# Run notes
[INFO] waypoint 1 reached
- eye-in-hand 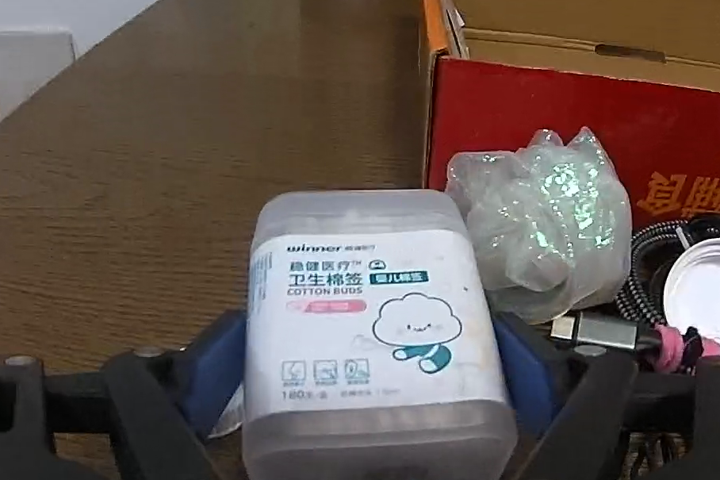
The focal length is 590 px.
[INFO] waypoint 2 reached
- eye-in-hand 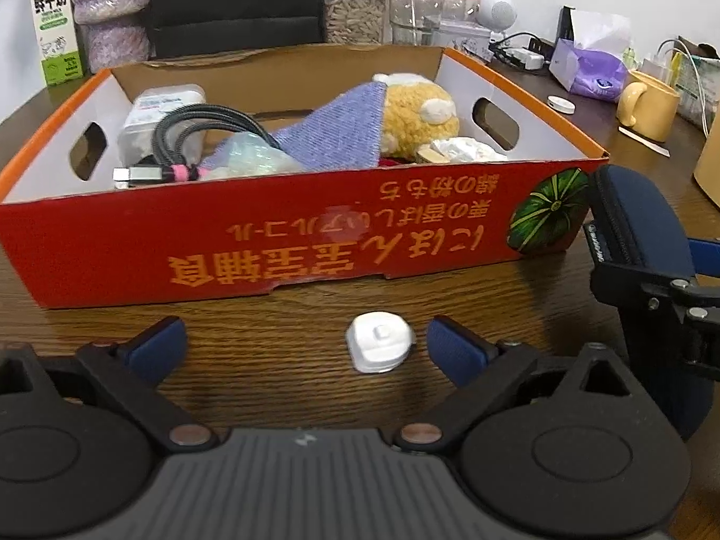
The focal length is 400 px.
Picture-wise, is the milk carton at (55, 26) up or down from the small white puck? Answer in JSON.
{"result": "up"}
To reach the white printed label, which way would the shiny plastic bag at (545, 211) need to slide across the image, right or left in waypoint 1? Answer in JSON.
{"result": "left"}
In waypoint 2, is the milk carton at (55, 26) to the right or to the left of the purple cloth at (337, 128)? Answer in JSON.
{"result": "left"}
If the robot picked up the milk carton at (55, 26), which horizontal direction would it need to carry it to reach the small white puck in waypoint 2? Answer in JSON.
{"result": "right"}
